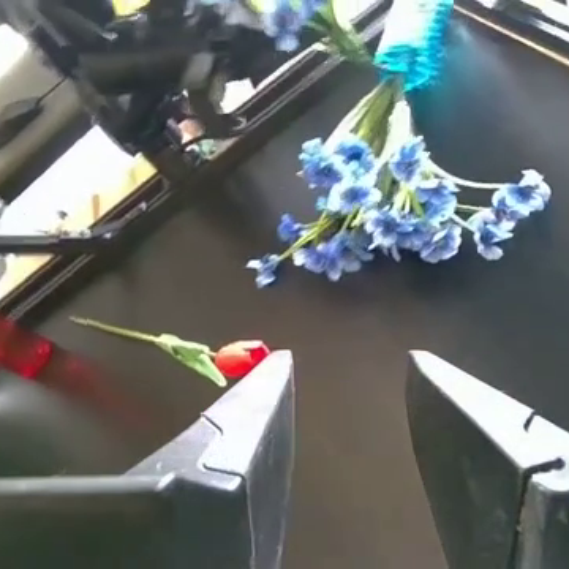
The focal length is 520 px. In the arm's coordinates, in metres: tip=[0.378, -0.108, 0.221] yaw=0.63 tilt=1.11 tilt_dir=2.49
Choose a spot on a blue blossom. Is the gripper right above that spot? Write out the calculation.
Blue blossom: pixel (264, 266)
Where the gripper would land: (553, 557)
Offset right in the image: about -0.191 m
Offset up in the image: about 0.268 m
Image right, in the arm's axes = (cos(yaw), sin(yaw)) = (cos(0.63), sin(0.63)) = (0.808, 0.589)
Image up, in the arm's axes = (-sin(yaw), cos(yaw)) = (-0.589, 0.808)
Move = offset right * image right + offset up * image up = -0.191 * (0.808, 0.589) + 0.268 * (-0.589, 0.808) = (-0.312, 0.104) m
Target = tip + move = (0.378, -0.108) + (-0.312, 0.104) = (0.066, -0.004) m
Distance to move = sqrt((-0.312)^2 + 0.104^2) = 0.329 m
Lined up (within 0.02 m)? 0.329 >= 0.02, so no
